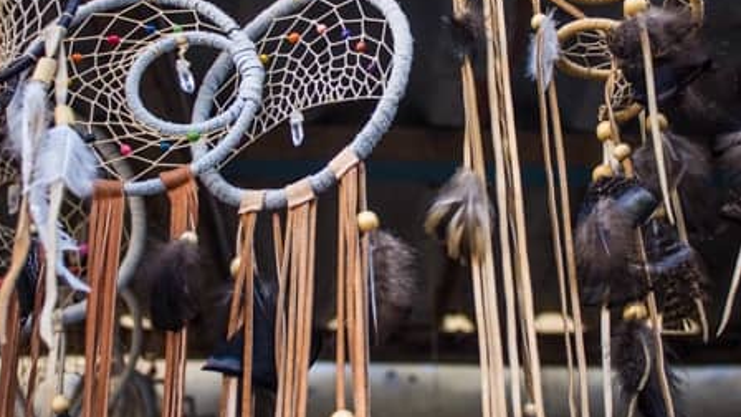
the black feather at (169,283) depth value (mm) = 1133
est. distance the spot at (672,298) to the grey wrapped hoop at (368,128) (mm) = 221
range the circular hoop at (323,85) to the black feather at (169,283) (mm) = 170
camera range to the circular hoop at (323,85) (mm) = 1203
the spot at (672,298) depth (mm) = 1159
